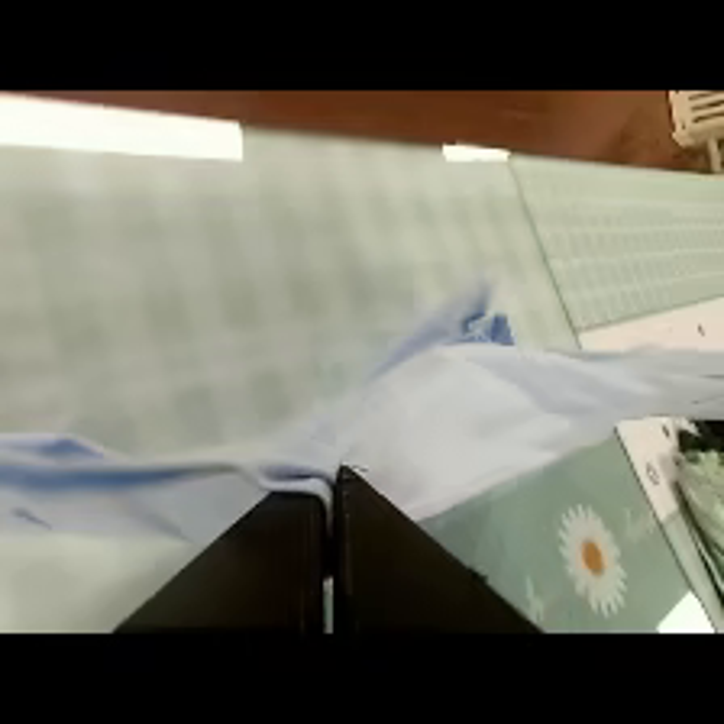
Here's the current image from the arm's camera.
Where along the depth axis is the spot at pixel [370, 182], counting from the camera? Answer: Approx. 87.5 cm
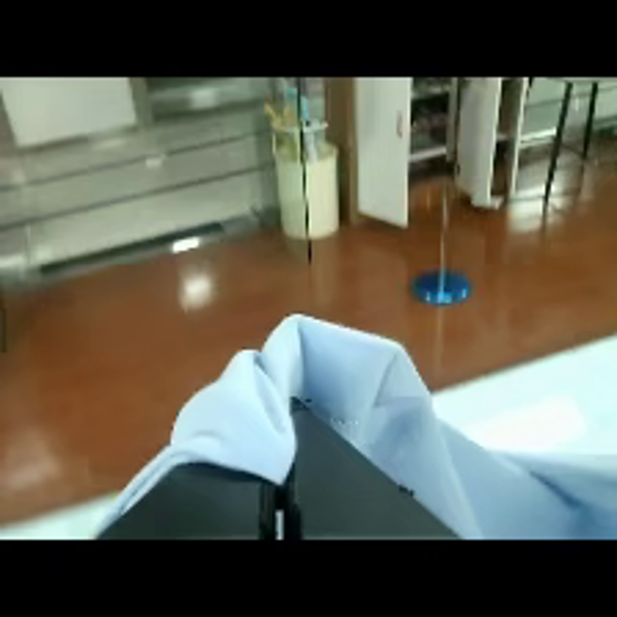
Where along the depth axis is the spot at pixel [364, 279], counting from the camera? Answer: Approx. 138.4 cm
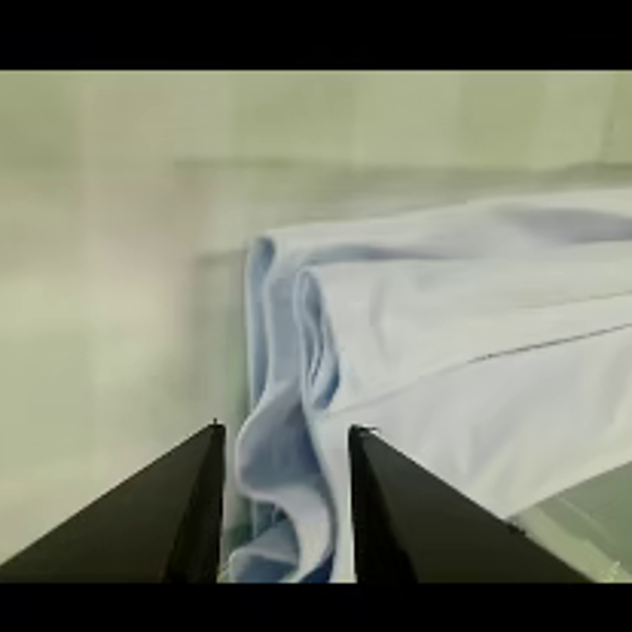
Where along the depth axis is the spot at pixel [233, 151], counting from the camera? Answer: Approx. 19.6 cm
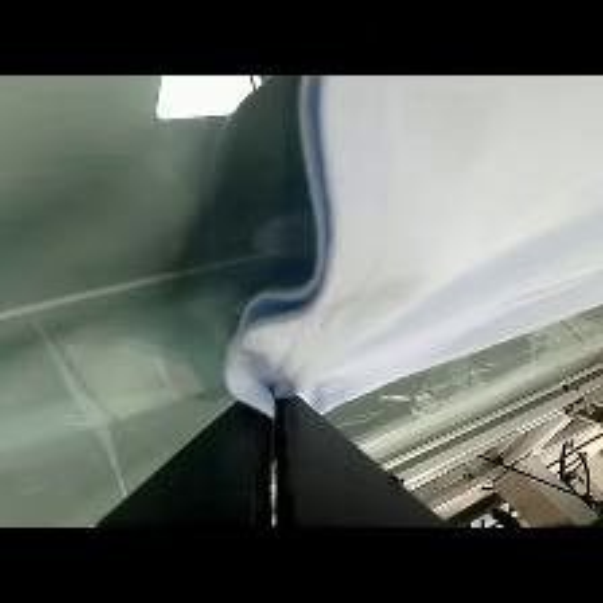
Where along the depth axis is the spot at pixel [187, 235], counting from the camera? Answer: Approx. 12.4 cm
